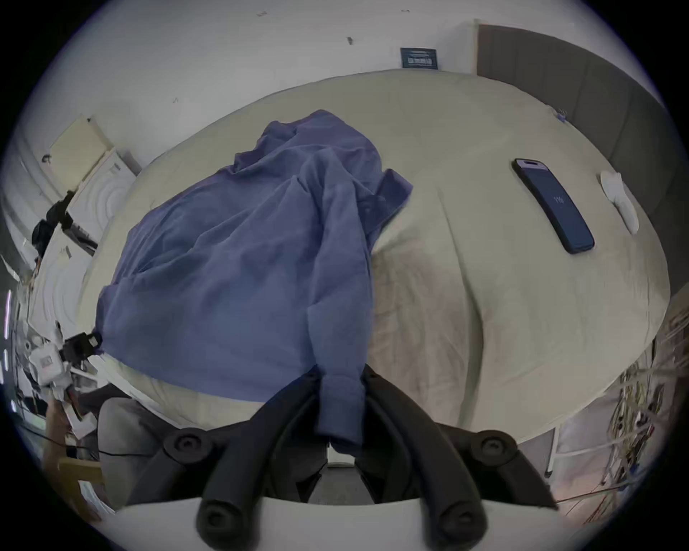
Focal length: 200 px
pixel (470, 401) distance to camera:
4.3 inches
Euclidean distance pixel (348, 136) to pixel (408, 235):
7.7 inches
Euclidean pixel (289, 373)–pixel (470, 401):
5.3 inches
pixel (453, 335) observed depth:
5.2 inches
excess range of pixel (348, 136) relative to pixel (408, 235):
3.2 inches
Euclidean pixel (429, 154)–pixel (174, 233):
14.8 inches
